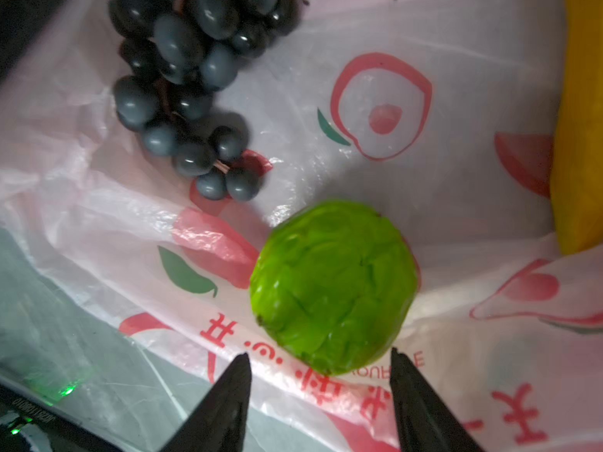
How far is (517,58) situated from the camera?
10.8 cm

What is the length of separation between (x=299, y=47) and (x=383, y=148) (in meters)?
0.07

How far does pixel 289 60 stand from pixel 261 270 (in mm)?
102

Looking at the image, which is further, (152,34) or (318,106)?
(318,106)

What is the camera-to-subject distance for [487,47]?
11.0cm

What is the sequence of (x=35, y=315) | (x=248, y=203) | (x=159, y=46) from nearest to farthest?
(x=159, y=46) → (x=248, y=203) → (x=35, y=315)

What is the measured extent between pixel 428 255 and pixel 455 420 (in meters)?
0.09

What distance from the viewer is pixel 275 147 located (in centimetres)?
14.7

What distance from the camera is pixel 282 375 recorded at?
0.11 meters

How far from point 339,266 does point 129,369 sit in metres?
0.21

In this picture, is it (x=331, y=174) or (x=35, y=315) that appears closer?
(x=331, y=174)

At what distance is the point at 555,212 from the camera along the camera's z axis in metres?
0.11

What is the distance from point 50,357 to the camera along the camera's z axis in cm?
24.4

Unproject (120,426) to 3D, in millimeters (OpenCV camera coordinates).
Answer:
(-154, 160, 239)

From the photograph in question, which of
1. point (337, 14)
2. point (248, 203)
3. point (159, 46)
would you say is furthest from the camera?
point (248, 203)

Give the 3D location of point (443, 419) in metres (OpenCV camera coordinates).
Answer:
(0.035, 0.044, 0.062)

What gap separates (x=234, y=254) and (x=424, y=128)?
11.7 centimetres

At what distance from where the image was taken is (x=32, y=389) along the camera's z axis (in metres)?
0.26

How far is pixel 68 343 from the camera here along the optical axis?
23.4cm

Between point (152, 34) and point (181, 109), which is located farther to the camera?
point (181, 109)

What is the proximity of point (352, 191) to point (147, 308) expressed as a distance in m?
0.12

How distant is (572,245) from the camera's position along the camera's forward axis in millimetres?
105

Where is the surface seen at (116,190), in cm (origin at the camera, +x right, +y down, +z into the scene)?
(-8.6, -1.6, 12.9)
